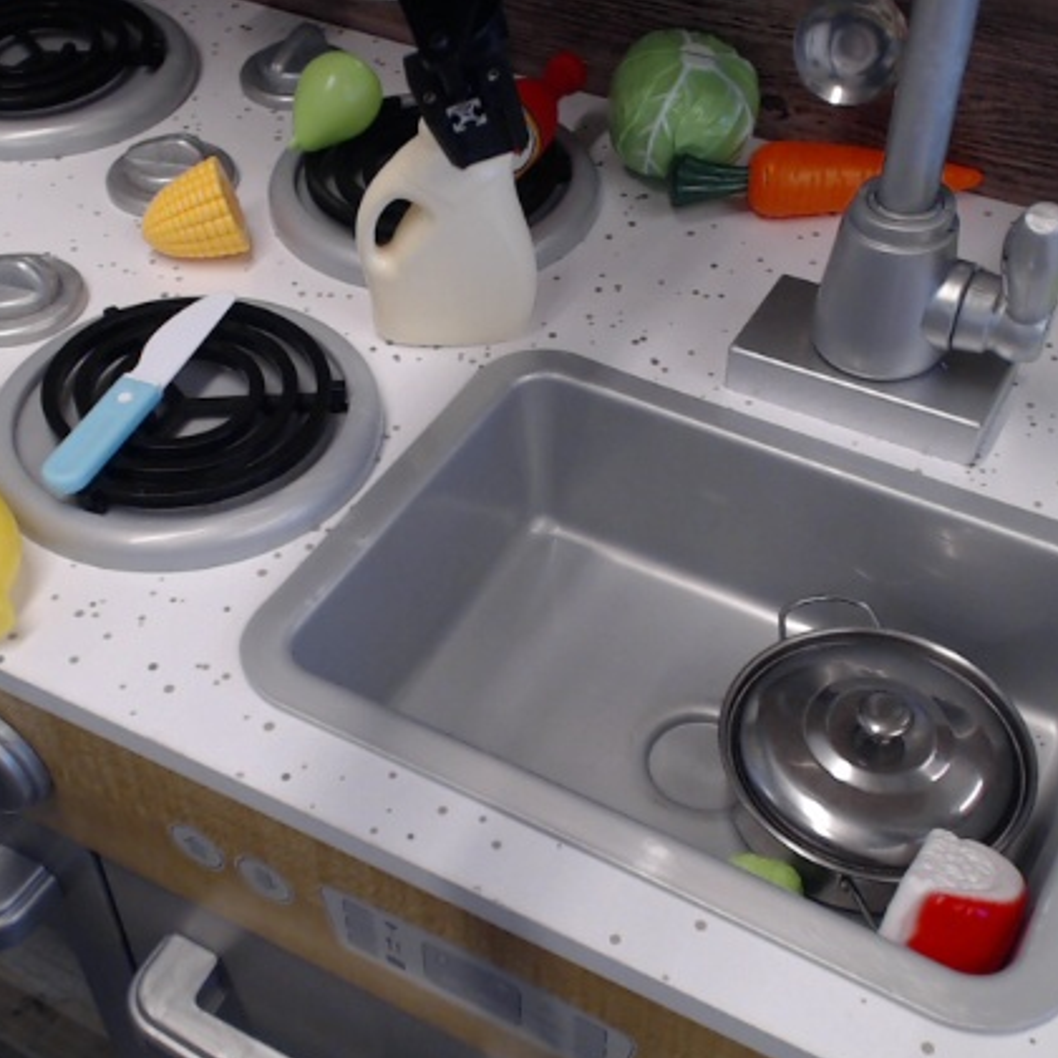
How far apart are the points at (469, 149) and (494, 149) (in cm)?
0.8
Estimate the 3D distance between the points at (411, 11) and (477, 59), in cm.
2.3
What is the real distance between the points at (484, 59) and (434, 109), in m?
0.023
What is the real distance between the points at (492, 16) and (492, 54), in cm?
8.3
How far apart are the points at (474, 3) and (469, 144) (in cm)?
5.8
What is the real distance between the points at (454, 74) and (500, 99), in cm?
2.4
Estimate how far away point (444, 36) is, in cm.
43.0
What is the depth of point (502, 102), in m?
0.459
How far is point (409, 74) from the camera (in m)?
0.449
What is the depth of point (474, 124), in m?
0.478
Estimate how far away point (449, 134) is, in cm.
47.0
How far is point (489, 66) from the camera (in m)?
0.446
